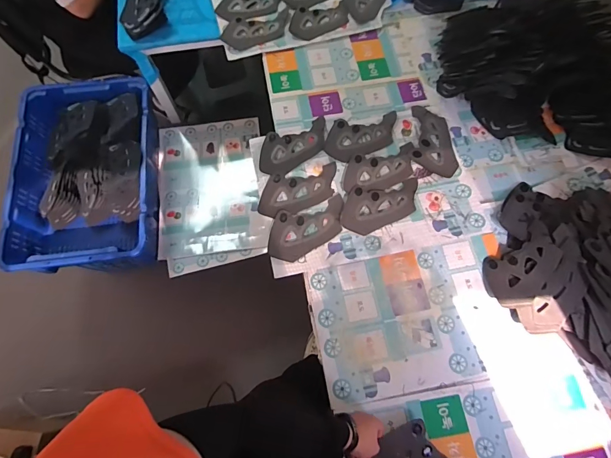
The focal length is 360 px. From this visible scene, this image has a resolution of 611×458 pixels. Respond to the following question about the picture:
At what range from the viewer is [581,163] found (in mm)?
972

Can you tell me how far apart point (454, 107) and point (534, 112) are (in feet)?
0.67

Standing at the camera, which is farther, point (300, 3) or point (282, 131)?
point (300, 3)

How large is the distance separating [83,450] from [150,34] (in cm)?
118.0

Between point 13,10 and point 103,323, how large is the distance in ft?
4.51

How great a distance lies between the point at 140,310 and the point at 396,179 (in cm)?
156.3

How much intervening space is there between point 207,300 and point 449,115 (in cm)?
152.7

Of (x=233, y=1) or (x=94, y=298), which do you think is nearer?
(x=233, y=1)

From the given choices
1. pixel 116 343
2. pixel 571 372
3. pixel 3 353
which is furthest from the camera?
pixel 116 343

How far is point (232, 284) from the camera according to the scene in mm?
1978

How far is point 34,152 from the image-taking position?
1.28 m

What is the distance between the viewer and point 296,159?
94.9 centimetres

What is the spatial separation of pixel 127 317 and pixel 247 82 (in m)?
1.35

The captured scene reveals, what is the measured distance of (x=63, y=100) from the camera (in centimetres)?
132.0

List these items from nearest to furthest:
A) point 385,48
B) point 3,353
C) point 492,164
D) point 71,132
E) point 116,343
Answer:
point 492,164 → point 385,48 → point 71,132 → point 3,353 → point 116,343

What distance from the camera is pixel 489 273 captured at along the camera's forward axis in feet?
2.79

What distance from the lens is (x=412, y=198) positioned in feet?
2.96

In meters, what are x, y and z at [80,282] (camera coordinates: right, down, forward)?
(-1.084, 0.255, 1.717)

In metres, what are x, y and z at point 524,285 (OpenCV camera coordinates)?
(0.504, 0.131, 0.822)

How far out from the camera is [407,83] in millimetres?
1055

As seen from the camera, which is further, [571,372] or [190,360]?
[190,360]

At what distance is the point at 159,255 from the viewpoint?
1254 millimetres

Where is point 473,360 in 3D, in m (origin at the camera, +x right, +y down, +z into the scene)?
(0.377, 0.296, 0.801)
